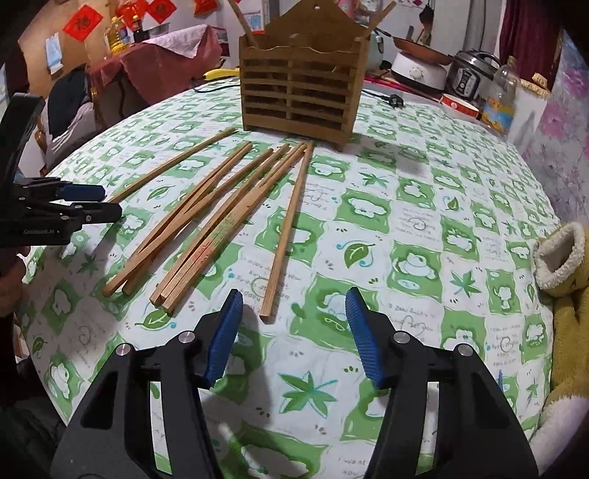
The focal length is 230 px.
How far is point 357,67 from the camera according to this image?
0.17m

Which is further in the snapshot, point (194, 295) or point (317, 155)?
point (317, 155)

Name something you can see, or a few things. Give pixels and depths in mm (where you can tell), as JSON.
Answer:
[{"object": "bottle", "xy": [501, 96]}, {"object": "red bowl", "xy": [460, 105], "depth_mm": 416}, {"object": "slatted wooden utensil holder", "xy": [298, 85], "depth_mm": 212}, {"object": "yellow fleece-lined slipper", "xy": [563, 258]}]

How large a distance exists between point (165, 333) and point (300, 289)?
0.09m

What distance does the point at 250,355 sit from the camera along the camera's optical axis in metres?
0.10

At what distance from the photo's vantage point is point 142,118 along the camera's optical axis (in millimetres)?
357

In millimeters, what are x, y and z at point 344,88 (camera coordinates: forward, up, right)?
(197, 153, 52)

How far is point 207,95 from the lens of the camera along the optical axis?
424mm

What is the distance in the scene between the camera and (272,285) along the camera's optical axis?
13.0 centimetres

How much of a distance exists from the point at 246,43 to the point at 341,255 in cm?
26.0

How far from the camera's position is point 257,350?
0.11 m

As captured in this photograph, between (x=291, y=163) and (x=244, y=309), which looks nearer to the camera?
(x=244, y=309)

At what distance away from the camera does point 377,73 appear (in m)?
0.70

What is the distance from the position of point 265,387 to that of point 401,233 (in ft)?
0.47

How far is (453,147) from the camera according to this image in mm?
289

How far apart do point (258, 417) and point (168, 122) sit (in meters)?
0.42

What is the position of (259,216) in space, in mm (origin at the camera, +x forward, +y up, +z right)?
(172, 14, -27)

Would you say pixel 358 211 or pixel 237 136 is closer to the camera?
pixel 358 211
